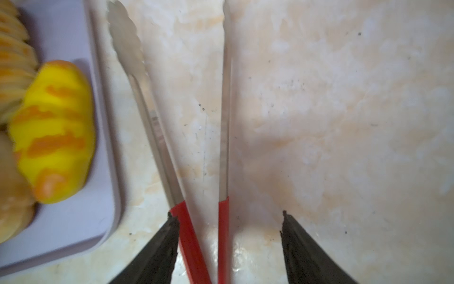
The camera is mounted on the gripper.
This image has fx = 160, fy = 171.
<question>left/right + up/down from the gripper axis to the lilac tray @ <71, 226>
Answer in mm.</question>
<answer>Move 154 millimeters left and 55 millimeters down.</answer>
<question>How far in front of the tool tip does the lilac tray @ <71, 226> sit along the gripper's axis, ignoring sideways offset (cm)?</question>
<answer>4 centimeters forward.</answer>
